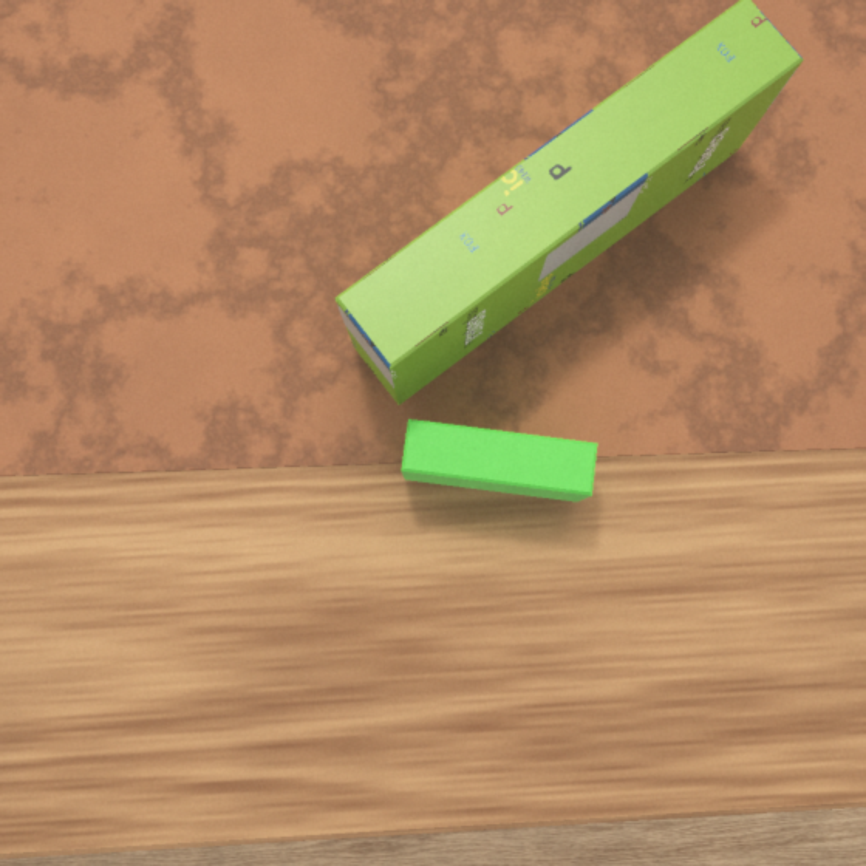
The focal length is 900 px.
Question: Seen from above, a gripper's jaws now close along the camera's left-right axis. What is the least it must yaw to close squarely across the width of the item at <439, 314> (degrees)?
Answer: Around 55°.

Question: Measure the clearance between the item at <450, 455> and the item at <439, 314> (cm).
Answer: Around 0.9 cm.

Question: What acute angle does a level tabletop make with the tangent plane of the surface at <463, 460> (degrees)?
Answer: Around 0°.

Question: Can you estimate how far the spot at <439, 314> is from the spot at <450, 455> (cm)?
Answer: Around 4.1 cm.

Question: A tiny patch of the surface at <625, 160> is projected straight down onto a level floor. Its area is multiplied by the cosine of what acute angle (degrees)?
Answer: Around 0°.

